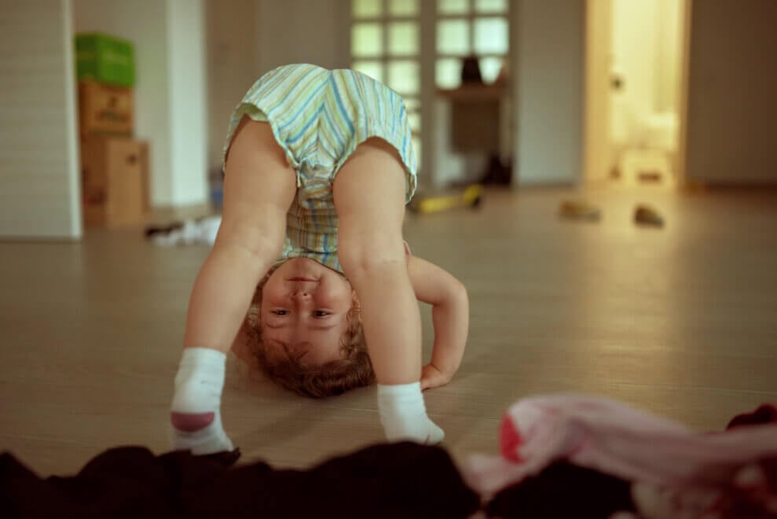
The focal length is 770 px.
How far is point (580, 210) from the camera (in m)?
3.768
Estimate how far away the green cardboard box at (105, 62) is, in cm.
350.8
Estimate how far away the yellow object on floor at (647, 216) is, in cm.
343.9
